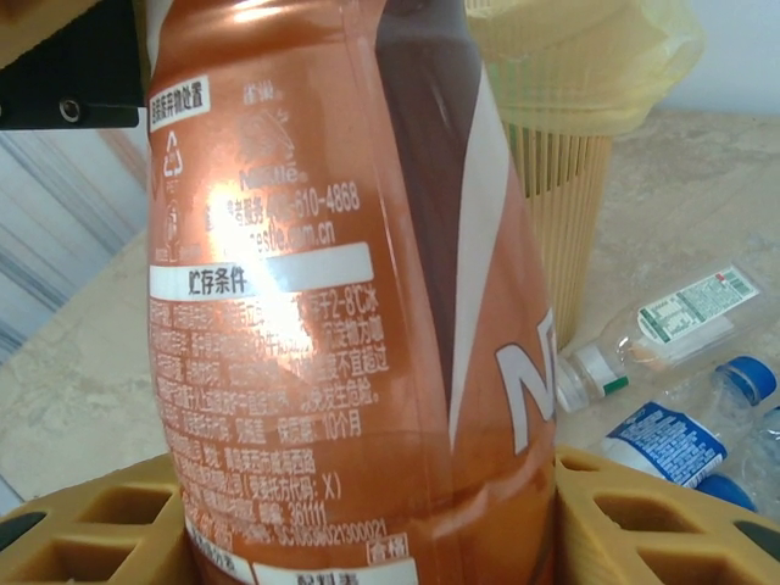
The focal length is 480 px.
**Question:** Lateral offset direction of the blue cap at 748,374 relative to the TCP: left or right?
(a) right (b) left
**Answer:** a

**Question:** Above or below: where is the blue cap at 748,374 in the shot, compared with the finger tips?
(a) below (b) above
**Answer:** b

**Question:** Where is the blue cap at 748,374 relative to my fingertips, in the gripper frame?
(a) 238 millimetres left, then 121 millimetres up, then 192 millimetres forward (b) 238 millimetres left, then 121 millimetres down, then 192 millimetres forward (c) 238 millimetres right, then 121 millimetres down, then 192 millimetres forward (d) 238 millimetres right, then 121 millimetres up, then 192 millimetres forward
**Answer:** c

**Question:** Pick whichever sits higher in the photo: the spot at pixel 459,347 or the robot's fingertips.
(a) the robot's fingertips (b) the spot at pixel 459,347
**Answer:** b

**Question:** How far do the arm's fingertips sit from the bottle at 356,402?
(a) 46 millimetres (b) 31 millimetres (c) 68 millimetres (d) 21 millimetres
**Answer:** a

